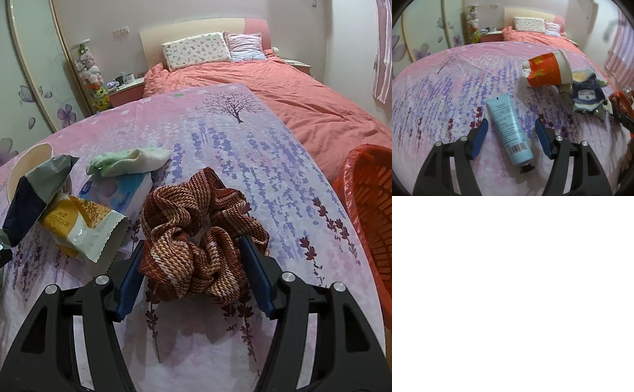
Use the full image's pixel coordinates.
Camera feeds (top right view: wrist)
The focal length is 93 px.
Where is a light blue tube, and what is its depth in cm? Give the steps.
Pixel: (509, 128)
Endpoints: (500, 139), (522, 129)
Apparent span = √((522 − 500)² + (139 − 129)²) = 24 px
Actual span ≈ 2.9 cm
Depth = focal length × actual span ÷ apparent span = 93 × 2.9 ÷ 24 = 11.2 cm
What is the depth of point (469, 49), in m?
0.29
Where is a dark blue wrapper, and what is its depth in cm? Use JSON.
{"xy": [587, 96], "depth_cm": 10.3}
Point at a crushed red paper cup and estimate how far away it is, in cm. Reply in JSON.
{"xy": [547, 70], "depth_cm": 12.9}
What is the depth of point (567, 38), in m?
1.90
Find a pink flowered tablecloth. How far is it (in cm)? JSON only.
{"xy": [445, 90], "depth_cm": 16.2}
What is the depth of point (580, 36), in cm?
178.2
